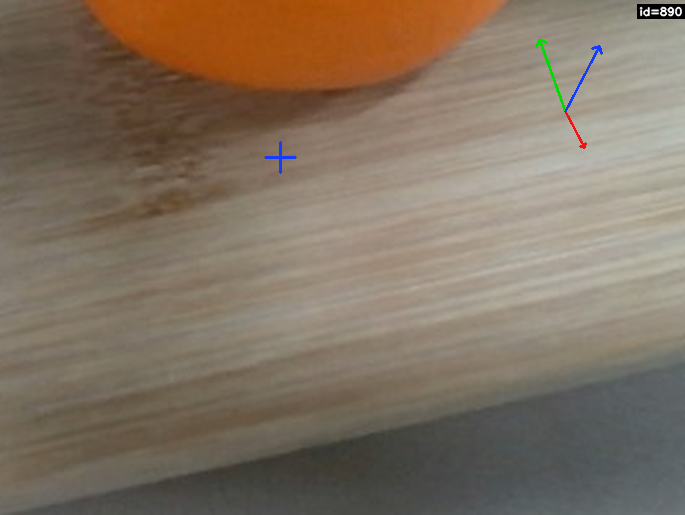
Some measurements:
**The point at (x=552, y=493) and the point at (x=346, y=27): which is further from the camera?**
The point at (x=552, y=493).

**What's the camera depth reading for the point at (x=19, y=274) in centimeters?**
13.8 cm.

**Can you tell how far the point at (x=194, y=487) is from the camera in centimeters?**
14.3 cm.

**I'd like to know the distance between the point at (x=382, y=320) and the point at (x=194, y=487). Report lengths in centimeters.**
3.6 cm.

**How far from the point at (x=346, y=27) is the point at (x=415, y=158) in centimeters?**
2.9 cm.

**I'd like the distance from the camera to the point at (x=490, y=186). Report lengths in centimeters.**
15.0 cm.

